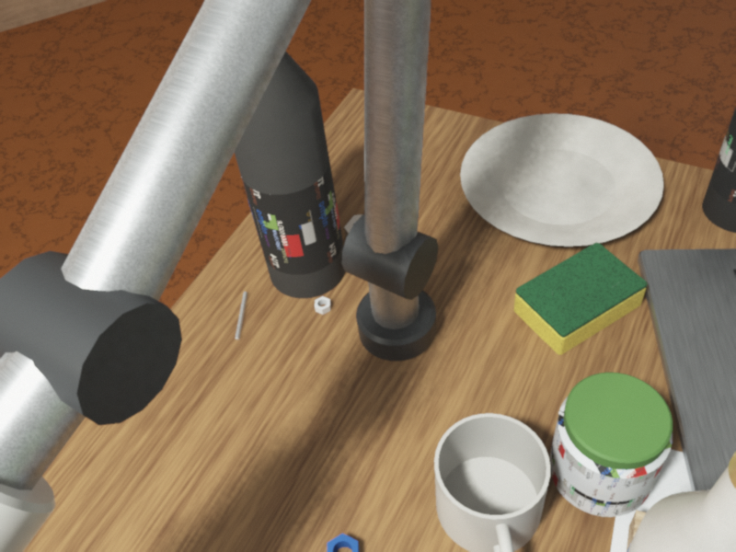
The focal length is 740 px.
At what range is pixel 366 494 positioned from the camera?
655mm

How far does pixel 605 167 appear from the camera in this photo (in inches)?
35.40

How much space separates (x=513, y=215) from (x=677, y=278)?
19.0cm

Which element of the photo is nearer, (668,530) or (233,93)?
(233,93)

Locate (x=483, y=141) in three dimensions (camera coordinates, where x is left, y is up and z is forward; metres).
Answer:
(-0.145, 0.169, 0.927)

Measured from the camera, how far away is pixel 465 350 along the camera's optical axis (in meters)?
0.747

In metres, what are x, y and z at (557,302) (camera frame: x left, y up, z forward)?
(-0.187, -0.026, 0.731)

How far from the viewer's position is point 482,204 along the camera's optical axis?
2.812 feet

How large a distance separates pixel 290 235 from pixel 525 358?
26.4cm

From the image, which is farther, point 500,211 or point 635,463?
point 500,211

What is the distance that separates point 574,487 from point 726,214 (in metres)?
0.386

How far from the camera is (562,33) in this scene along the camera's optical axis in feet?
7.572

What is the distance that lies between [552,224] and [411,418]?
296 millimetres

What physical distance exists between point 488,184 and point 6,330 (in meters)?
0.651

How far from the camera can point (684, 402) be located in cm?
67.2

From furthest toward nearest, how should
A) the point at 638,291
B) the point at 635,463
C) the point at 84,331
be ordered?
1. the point at 638,291
2. the point at 635,463
3. the point at 84,331

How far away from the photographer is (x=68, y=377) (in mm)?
317

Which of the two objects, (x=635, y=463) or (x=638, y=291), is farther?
(x=638, y=291)

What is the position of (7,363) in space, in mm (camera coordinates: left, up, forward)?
(161, -39, 330)

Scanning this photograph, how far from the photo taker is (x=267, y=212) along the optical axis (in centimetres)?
71.6

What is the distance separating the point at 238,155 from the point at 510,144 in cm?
39.5

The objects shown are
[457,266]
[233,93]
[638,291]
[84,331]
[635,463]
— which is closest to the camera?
[84,331]

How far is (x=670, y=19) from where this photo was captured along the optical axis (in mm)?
2306
